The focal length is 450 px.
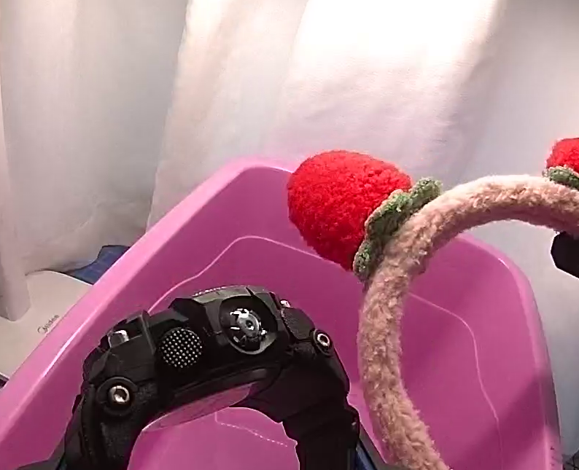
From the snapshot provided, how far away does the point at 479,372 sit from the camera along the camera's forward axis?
1.006ft

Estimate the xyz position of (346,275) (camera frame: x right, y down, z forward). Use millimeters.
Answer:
(47, 32, 370)

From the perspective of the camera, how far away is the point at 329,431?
10.1cm

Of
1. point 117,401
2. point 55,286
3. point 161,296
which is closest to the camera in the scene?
point 117,401

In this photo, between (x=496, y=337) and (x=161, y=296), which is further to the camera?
(x=496, y=337)

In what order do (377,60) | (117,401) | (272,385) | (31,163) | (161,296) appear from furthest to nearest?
(31,163), (377,60), (161,296), (272,385), (117,401)

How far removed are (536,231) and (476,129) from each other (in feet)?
0.36

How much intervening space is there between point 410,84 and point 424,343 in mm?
214

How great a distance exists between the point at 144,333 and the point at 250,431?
31.4 cm

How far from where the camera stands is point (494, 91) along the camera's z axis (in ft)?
1.01

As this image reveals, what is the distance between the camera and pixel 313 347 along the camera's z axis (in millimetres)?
95

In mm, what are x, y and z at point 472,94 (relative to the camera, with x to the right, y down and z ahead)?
(129, -101, 285)

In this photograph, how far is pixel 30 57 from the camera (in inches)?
10.63

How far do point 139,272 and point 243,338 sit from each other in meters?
0.16

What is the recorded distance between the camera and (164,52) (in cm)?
36.8

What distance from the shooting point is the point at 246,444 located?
0.34m

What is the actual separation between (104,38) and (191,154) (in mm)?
135

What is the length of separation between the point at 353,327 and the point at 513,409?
173 mm

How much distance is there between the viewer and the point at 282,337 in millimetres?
88

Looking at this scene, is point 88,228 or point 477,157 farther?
point 88,228

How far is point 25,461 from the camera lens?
0.15 metres

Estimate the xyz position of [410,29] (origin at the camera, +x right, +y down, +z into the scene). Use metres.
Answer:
(0.084, -0.139, 0.271)

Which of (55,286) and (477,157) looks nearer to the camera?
(477,157)
